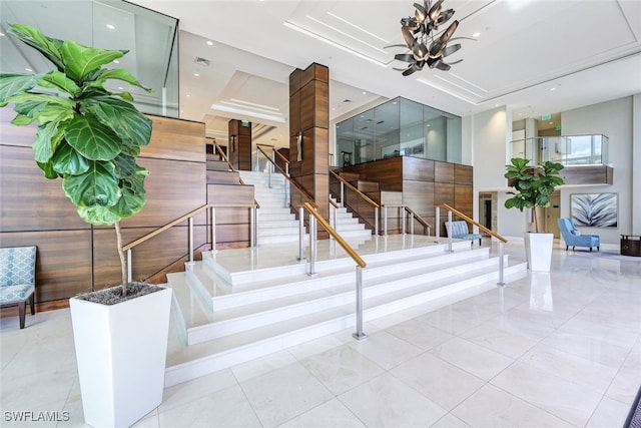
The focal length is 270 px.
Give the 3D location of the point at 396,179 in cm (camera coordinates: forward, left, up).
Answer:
(870, -243, 109)

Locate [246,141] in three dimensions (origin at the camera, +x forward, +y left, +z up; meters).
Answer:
(11.74, 3.19, 3.12)

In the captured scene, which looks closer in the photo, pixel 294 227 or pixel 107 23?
pixel 107 23

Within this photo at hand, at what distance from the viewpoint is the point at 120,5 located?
4535 mm

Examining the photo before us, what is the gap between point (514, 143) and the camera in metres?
10.3

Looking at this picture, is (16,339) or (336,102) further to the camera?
(336,102)

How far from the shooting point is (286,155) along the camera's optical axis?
1609 centimetres

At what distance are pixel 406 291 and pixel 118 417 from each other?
3.47m

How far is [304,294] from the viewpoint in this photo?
345 cm

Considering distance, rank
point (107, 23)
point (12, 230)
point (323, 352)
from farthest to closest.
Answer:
point (107, 23) > point (12, 230) > point (323, 352)

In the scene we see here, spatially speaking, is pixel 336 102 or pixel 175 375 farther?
pixel 336 102

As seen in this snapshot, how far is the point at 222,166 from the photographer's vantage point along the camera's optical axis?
23.0 feet

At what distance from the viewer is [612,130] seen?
31.5 feet

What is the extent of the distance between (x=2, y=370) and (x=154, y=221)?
7.83ft

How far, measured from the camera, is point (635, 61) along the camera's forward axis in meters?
6.82

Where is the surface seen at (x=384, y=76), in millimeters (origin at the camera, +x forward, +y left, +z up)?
(7441, -1746, 3768)

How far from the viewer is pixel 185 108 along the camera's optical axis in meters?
9.43

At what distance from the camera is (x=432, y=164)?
31.2ft

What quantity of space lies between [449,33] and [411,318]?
13.8 ft

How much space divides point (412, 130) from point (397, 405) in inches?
348

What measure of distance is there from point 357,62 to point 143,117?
6.16 metres

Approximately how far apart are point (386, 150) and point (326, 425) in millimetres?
8522

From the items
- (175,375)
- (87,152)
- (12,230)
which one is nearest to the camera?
(87,152)
